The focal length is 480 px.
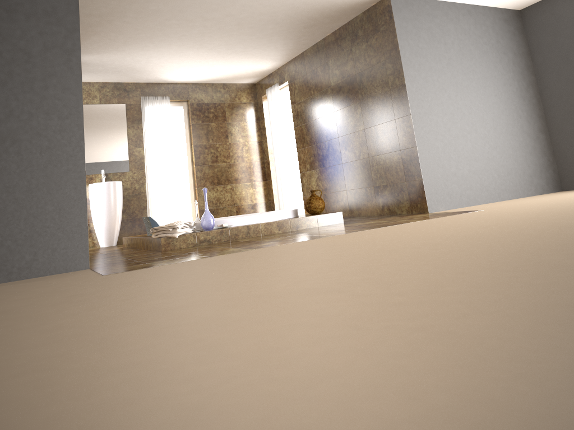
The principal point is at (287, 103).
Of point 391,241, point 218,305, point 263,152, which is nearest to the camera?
point 218,305

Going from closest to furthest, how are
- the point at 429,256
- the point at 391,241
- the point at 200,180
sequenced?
the point at 429,256 < the point at 391,241 < the point at 200,180

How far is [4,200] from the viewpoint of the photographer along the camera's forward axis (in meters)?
3.38

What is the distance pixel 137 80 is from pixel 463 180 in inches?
202

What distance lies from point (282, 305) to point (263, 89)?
7242 mm

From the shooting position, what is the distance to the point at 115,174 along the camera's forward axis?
7384mm

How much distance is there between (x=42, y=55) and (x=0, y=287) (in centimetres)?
168

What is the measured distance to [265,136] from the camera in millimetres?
8549

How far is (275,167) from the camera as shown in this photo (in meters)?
8.11

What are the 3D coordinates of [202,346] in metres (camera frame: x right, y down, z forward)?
(-0.19, 0.54, 1.08)

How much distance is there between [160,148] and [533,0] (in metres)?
5.86

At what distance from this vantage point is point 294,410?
0.69 meters

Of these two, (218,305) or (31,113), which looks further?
(31,113)

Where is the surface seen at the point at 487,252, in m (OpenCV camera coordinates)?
(0.79, 0.59, 1.91)

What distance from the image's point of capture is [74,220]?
11.6 ft

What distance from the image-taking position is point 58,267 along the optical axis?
11.3 feet

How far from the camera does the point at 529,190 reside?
5.94 m

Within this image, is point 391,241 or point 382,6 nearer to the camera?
point 391,241

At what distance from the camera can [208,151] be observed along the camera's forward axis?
26.8ft

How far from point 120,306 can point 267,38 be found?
5108 millimetres

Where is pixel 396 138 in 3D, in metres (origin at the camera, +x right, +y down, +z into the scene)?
(1.25, 0.40, 5.55)

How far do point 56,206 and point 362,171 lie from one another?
12.1 feet

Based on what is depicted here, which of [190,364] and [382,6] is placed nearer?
[190,364]
